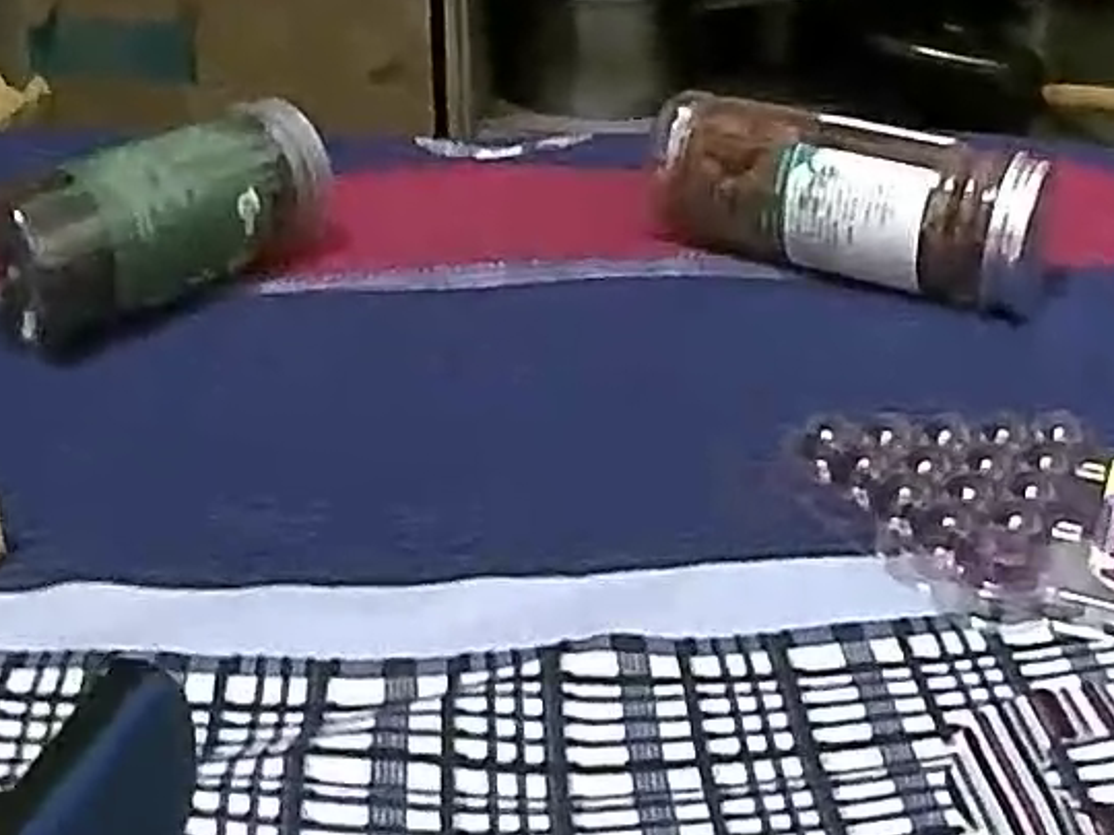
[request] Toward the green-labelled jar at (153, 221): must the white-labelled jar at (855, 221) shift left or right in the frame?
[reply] Left
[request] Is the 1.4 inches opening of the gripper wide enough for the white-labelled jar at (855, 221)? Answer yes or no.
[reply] No
